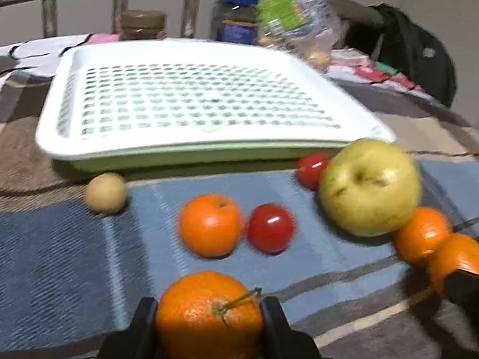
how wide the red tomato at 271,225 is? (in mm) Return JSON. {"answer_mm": 27}
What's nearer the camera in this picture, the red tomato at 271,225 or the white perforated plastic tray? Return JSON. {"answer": "red tomato"}
